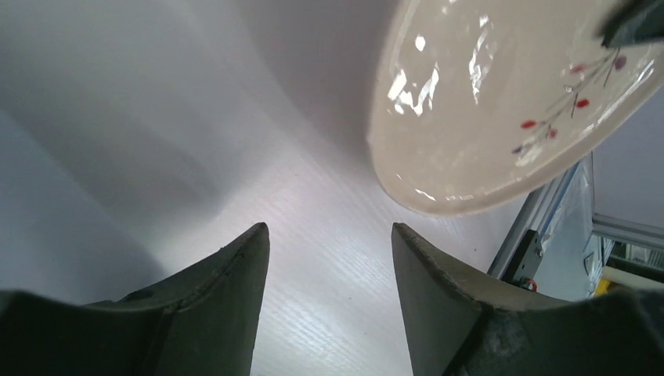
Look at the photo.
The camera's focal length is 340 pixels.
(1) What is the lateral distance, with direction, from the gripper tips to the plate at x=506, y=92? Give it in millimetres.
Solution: right by 108 mm
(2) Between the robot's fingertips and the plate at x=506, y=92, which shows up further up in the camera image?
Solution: the plate at x=506, y=92
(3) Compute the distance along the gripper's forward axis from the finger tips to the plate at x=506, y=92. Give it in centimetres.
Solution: roughly 9.5 cm
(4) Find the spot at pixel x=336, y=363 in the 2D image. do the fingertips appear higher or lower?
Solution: higher
